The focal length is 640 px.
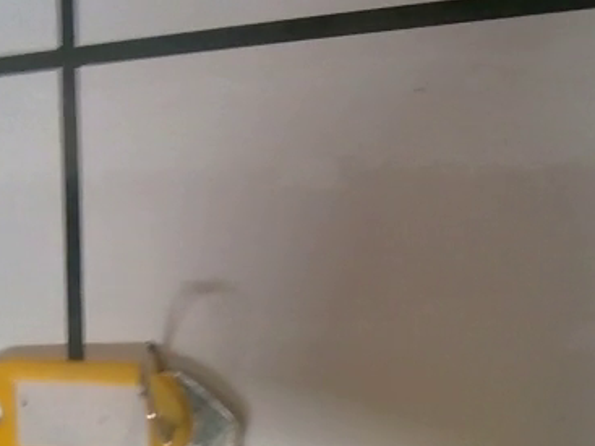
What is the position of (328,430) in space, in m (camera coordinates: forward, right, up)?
(0.110, 0.005, -0.036)

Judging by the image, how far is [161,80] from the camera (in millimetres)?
119

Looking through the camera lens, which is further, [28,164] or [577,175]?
[28,164]

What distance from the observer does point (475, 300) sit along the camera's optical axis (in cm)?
10.5

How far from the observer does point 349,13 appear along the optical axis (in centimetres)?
11.1

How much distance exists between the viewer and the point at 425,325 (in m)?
0.107

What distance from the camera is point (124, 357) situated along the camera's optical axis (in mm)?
119

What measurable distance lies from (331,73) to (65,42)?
53 mm

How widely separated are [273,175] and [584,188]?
0.050 m

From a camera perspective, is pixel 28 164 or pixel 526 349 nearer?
pixel 526 349

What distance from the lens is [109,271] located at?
12.0 cm

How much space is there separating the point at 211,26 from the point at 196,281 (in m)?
0.046

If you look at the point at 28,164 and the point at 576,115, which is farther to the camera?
the point at 28,164

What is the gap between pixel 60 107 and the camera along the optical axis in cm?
12.4

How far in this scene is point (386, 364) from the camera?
10.8 centimetres

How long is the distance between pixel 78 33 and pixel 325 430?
0.288ft

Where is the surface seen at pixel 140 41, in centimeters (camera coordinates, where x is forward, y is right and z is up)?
(12.0, -3.0, 3.4)

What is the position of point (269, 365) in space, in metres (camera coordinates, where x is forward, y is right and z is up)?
(0.113, -0.005, -0.025)

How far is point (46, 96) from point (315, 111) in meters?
0.054

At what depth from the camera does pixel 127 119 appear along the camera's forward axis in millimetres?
120

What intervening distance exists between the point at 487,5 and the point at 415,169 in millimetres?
28
